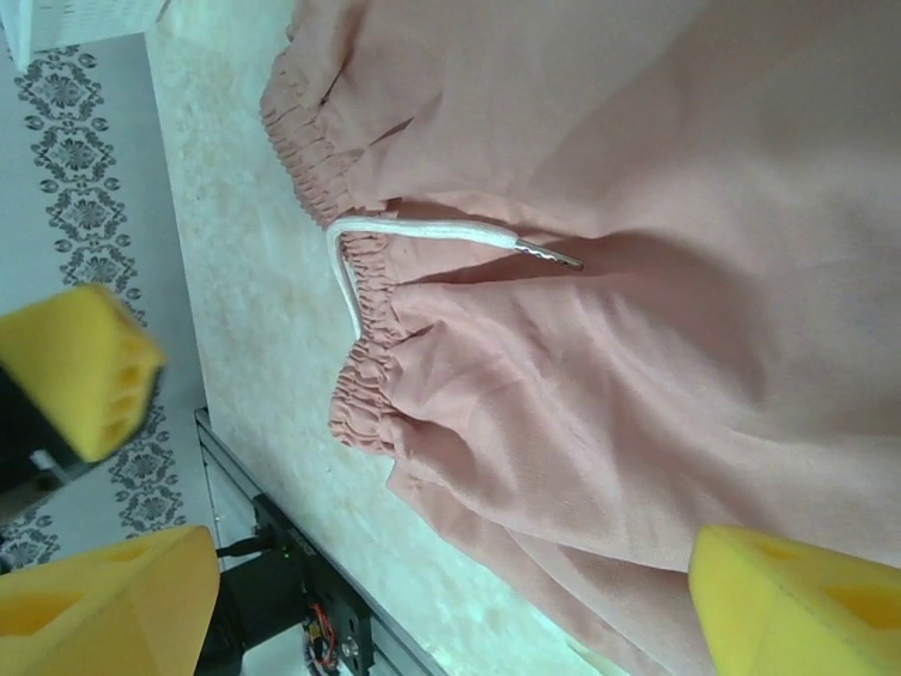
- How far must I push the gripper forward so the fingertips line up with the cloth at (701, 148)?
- ~66 millimeters
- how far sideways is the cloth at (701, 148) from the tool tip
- right by 58 millimeters
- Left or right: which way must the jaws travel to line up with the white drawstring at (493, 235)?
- right
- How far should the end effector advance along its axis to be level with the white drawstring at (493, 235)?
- ~93 millimeters
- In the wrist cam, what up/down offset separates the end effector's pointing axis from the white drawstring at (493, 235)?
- up by 30 millimeters
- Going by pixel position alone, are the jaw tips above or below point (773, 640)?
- above
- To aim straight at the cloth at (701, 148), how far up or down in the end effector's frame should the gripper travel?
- up by 58 millimeters
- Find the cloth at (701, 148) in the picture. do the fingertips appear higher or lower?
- lower
